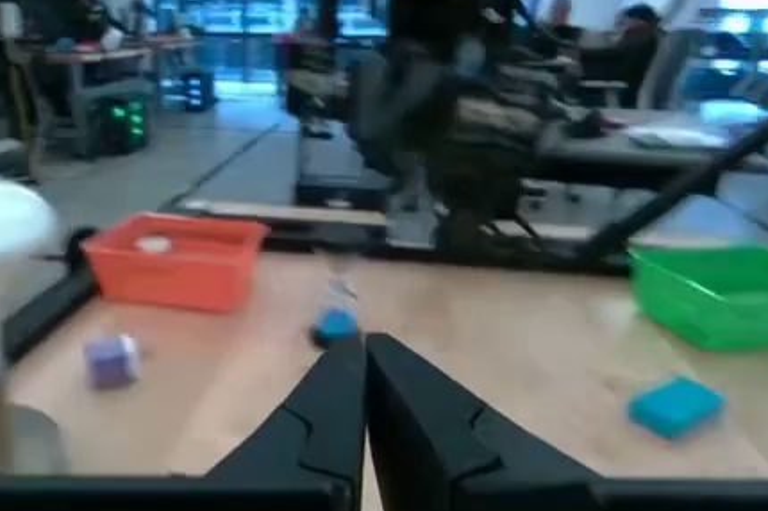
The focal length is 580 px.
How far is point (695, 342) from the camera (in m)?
0.500
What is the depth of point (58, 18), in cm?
397.1
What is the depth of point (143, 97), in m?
4.297
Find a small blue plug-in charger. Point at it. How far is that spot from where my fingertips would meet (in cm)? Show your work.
Where the fingertips would meet: pixel (358, 353), depth ≈ 11.0 cm
Small blue plug-in charger: pixel (670, 408), depth ≈ 39.3 cm
Forward = object depth − fingertip depth = 39.3 − 11.0 = 28.3 cm
Right of the fingertips ≈ 24.1 cm
Down from the fingertips ≈ 8.8 cm
Straight-line distance = √(forward² + right² + down²) = √(28.3² + 24.1² + 8.8²) = 38.2 cm
